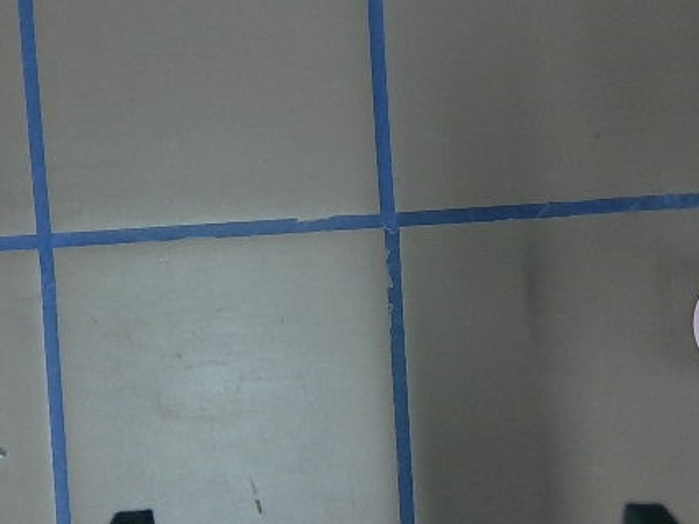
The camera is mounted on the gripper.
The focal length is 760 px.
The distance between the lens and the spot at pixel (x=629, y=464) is 0.529 metres.
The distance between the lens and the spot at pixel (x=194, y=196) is 0.524 metres.
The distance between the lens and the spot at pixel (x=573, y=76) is 0.517 metres.
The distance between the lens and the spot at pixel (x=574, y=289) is 0.524 metres.
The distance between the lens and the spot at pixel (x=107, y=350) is 0.531 metres.
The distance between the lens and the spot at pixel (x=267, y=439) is 0.533 metres.
